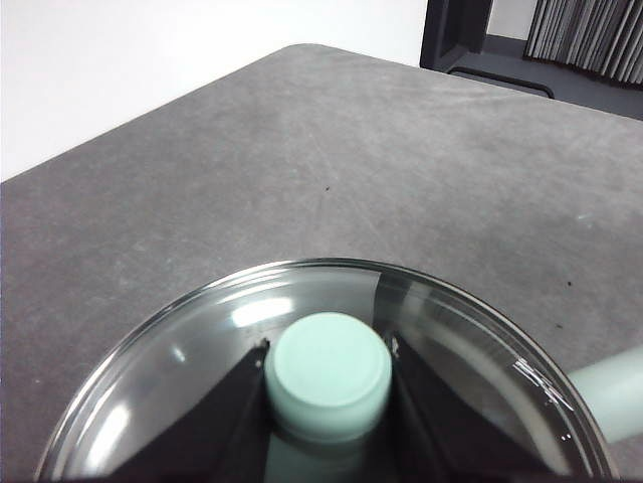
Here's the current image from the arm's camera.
Operator: The spot at pixel (469, 359) or the spot at pixel (361, 409), which one's closer?
(A) the spot at pixel (361, 409)
(B) the spot at pixel (469, 359)
Robot: (A) the spot at pixel (361, 409)
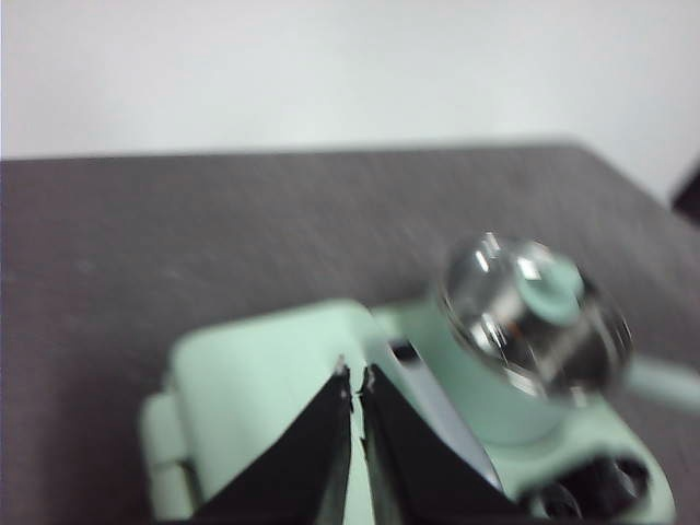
Operator: The spot at pixel (498, 68) or the spot at pixel (598, 382), which one's closer?
(A) the spot at pixel (498, 68)
(B) the spot at pixel (598, 382)
Robot: (B) the spot at pixel (598, 382)
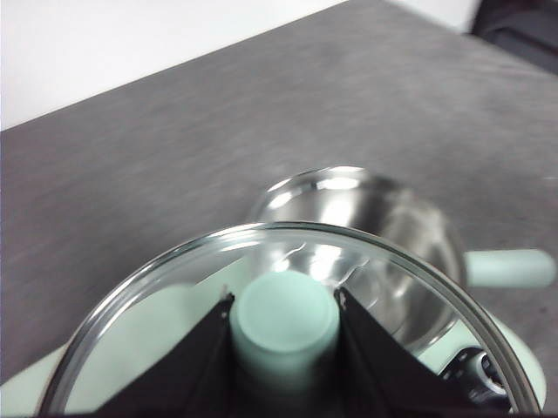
Operator: The spot at pixel (248, 347) or the spot at pixel (518, 175), which one's closer?
(A) the spot at pixel (518, 175)
(B) the spot at pixel (248, 347)
Robot: (B) the spot at pixel (248, 347)
